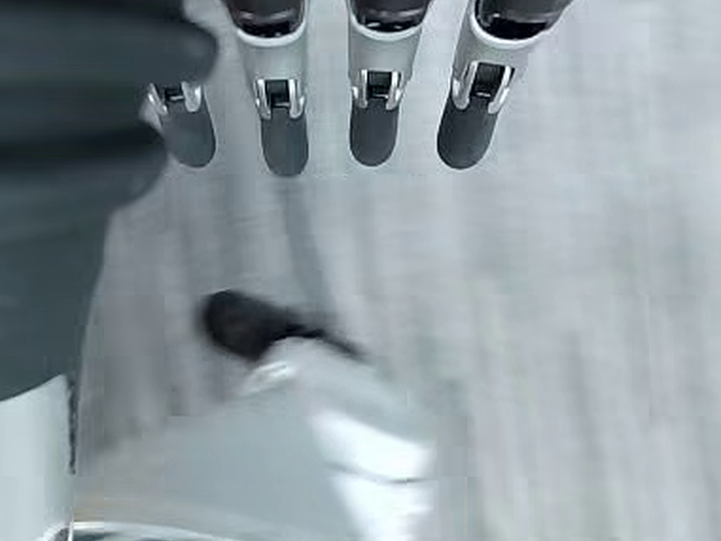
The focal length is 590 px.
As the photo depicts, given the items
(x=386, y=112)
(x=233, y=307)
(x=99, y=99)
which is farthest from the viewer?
(x=233, y=307)

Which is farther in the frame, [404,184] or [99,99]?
[404,184]

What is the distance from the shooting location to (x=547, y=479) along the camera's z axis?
59.7 centimetres

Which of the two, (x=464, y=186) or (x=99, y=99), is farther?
(x=464, y=186)

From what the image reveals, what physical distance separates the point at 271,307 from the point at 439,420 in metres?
0.195

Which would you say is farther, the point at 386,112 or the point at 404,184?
the point at 404,184

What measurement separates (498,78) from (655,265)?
52.6 centimetres

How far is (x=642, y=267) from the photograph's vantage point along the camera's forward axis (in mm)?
614

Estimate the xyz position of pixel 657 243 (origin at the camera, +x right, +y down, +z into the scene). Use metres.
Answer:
(0.272, -0.024, 0.616)

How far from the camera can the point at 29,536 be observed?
72mm

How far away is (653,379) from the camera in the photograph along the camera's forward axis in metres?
0.612

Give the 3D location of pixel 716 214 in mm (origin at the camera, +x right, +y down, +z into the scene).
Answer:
(324, -50, 623)

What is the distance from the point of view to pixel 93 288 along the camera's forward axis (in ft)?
0.253

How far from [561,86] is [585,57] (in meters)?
0.034

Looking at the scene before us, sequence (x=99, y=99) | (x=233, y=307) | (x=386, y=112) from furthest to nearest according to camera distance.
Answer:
(x=233, y=307) > (x=386, y=112) > (x=99, y=99)

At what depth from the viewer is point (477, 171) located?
0.599m

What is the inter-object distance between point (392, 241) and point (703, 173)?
291mm

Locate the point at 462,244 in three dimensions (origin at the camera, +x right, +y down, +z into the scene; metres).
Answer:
(0.095, -0.024, 0.596)

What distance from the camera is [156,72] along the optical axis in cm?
6.5

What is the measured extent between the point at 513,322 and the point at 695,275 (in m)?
0.171

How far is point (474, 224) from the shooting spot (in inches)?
23.53

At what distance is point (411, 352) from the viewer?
0.586m

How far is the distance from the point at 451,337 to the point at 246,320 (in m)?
0.197
